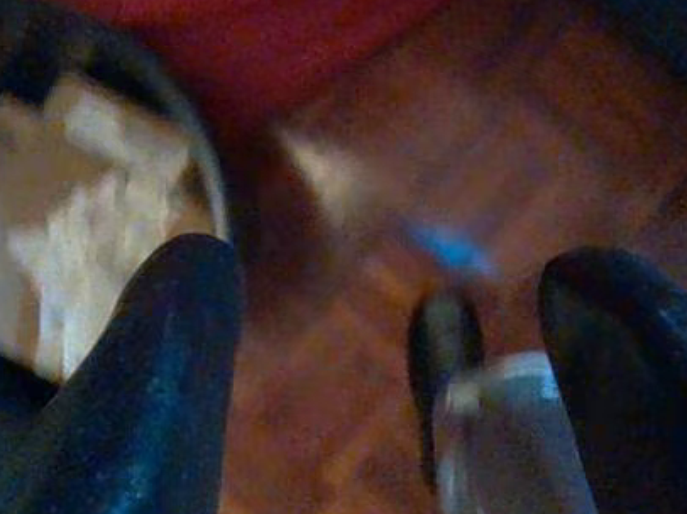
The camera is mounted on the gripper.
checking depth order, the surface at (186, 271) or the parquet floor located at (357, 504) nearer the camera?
the surface at (186, 271)
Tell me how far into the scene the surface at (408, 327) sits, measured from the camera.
~662 millimeters
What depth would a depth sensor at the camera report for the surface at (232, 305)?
~90 millimeters
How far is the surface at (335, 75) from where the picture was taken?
~629 millimeters
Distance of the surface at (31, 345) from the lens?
~519 millimeters
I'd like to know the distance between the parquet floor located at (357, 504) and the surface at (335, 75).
~412 millimeters
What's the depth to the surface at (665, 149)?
~638 millimeters
